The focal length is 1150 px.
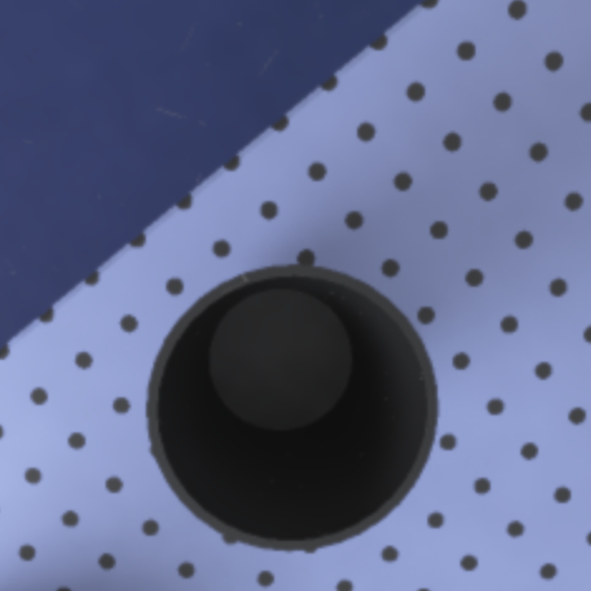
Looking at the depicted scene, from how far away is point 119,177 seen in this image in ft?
3.31

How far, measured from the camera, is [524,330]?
1.324 ft

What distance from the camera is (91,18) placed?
1.00 meters

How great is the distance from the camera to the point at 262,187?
0.39 m

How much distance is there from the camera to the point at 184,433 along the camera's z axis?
1.098 ft

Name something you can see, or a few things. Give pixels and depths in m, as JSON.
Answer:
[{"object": "cup", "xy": [292, 408], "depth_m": 0.398}]
